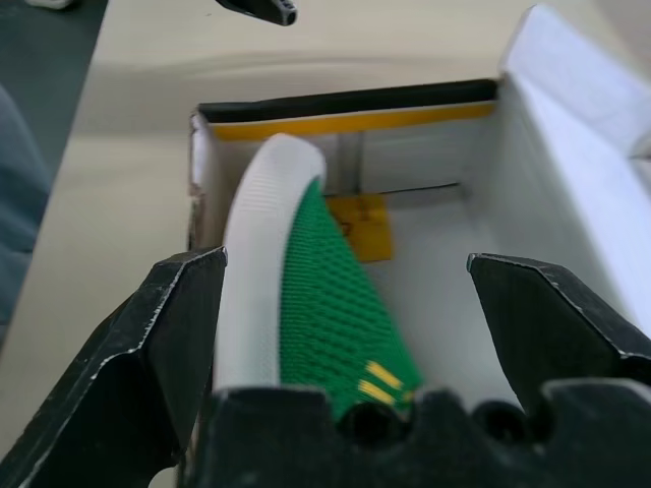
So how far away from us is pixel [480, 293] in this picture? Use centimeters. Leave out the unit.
9.6
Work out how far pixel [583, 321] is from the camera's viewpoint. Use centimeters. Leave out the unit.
6.2
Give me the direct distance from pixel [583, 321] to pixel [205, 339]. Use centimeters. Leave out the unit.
6.7
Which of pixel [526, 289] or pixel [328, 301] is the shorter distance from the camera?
pixel [526, 289]
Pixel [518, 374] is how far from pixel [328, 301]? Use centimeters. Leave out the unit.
7.2
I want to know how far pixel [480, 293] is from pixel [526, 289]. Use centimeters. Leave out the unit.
2.0
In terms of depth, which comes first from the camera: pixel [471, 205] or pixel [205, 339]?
pixel [205, 339]
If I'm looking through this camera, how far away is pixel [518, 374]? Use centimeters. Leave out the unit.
7.9
